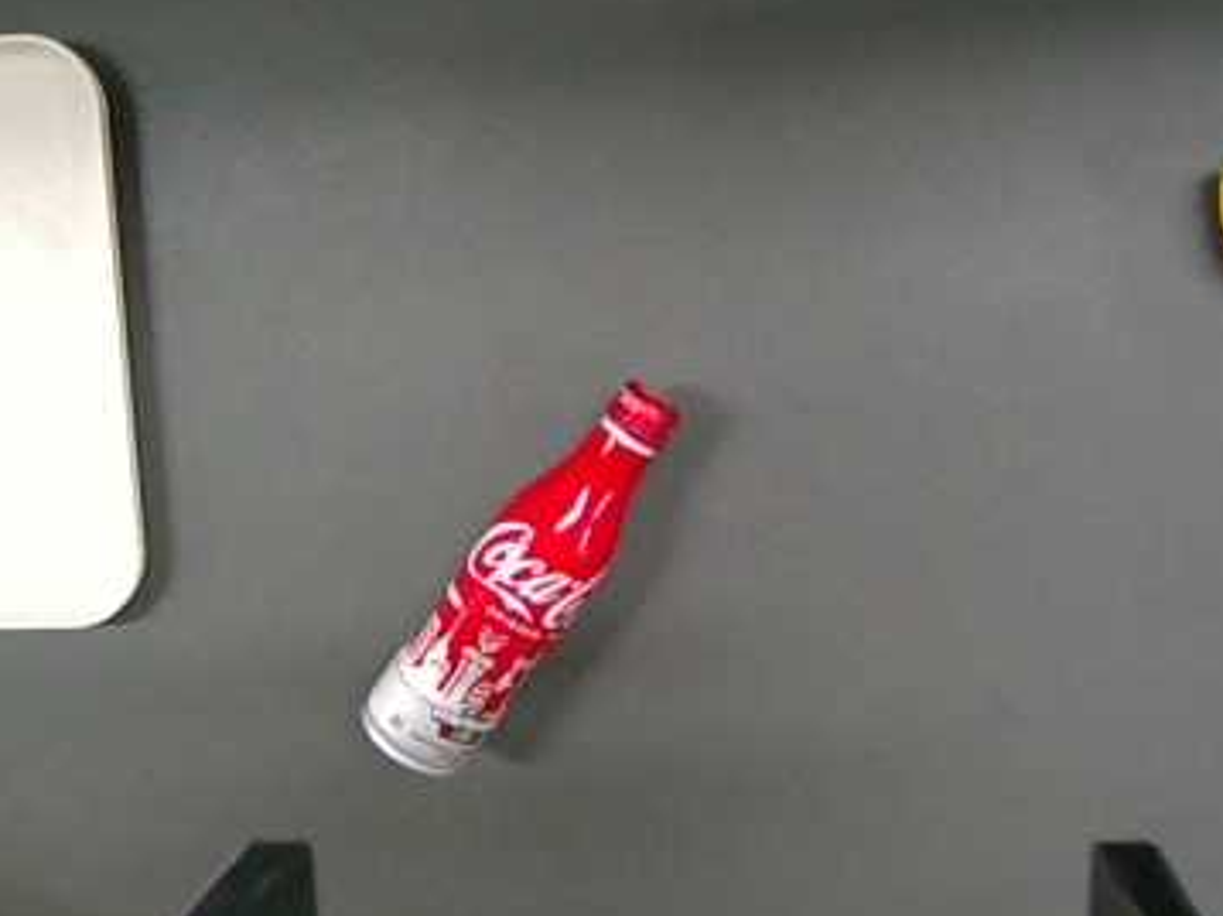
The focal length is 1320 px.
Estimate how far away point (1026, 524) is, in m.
0.58
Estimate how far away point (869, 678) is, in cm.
59.0
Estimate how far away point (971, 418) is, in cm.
57.5
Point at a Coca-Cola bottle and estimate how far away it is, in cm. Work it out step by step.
Location: (520, 586)
Opposite edges: (397, 759), (658, 395)
Apparent size = sqrt((658 - 397)^2 + (759 - 395)^2) = 448 px
Physical size: about 19.2 cm
Depth = focal length * physical size / apparent size = 1320 * 19.2 / 448 = 56.6 cm
